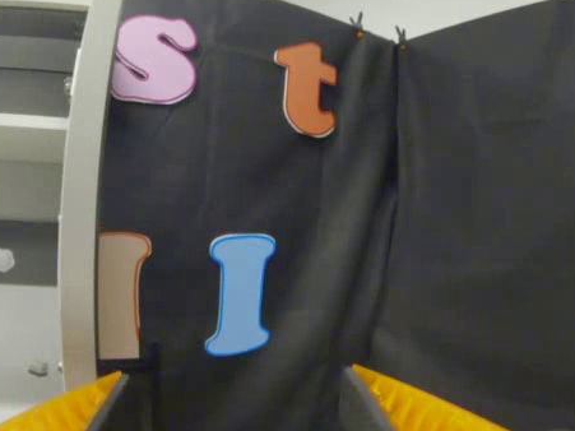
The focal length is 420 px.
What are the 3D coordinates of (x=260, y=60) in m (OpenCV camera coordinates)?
(-0.052, -0.399, 0.858)

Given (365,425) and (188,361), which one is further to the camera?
(188,361)

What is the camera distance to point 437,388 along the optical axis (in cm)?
82.8

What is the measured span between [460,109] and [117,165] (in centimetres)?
77.1

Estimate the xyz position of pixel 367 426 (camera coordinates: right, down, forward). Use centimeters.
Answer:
(2.8, 7.5, 11.1)

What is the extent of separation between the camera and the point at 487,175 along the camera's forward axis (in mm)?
808

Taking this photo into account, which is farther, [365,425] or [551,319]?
[551,319]

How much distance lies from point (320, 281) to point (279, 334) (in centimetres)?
17.2

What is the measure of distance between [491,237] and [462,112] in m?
0.330

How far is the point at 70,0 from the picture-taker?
13.32 inches

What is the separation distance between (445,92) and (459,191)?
0.914ft

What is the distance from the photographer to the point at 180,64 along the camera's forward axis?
0.752 meters

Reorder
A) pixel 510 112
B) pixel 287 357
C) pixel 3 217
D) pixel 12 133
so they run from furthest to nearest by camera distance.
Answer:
pixel 287 357
pixel 510 112
pixel 3 217
pixel 12 133

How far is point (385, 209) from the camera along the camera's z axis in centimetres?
99.6

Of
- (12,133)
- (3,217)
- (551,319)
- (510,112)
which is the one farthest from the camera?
(510,112)

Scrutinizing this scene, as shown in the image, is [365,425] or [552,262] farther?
[552,262]

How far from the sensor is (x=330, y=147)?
3.105 ft

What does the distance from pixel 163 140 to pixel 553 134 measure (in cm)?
79.5

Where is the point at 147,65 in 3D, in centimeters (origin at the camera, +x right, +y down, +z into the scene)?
(-26.8, -33.6, 71.0)

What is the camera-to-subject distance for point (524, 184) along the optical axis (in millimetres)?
735

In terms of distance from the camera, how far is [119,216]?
2.359ft

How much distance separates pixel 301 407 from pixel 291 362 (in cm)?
17.1

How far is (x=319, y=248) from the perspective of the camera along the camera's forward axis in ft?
3.079
